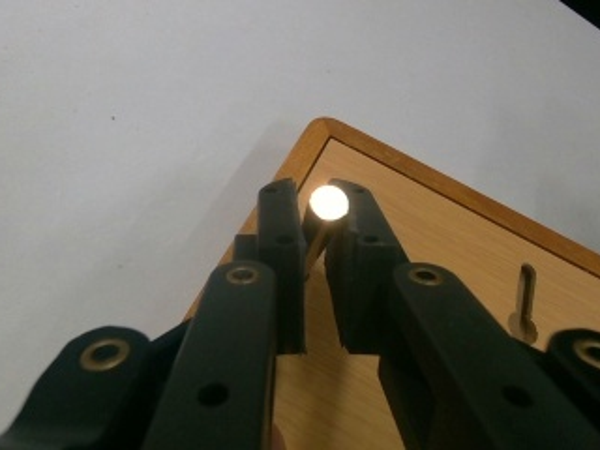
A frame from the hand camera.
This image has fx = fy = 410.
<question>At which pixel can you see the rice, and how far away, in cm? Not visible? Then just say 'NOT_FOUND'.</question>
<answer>NOT_FOUND</answer>
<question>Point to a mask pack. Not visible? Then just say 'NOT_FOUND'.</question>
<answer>NOT_FOUND</answer>
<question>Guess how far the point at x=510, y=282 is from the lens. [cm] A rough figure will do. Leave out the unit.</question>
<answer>12</answer>
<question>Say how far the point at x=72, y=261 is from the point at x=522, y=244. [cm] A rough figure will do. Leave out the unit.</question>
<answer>14</answer>
